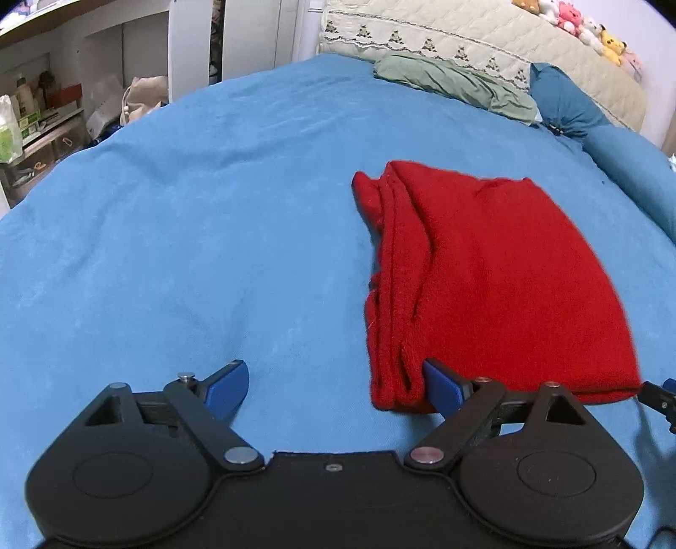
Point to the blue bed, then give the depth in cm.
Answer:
[190, 232], 19.9 cm

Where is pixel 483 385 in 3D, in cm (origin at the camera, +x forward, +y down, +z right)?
(9.8, 3.2, 5.1)

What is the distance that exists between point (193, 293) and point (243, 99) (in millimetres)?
417

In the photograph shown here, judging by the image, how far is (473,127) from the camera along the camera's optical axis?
22.81 inches

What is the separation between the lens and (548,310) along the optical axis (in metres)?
0.19

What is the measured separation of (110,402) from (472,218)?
10.83 inches

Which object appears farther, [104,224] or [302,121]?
[302,121]

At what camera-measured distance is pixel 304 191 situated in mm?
256

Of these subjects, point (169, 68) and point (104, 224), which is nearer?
point (104, 224)

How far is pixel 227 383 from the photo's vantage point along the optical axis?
122 millimetres

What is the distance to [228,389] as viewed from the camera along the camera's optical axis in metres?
0.12

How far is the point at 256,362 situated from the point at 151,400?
0.07 meters

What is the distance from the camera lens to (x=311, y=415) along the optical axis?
140 millimetres

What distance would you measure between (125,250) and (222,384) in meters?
0.14

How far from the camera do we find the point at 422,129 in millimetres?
469

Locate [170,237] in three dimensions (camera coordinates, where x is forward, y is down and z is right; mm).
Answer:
(194, -40, -116)

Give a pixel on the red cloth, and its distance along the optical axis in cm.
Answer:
[485,287], 19.5 cm

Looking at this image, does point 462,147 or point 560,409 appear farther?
point 462,147

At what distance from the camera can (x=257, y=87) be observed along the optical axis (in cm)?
48.5
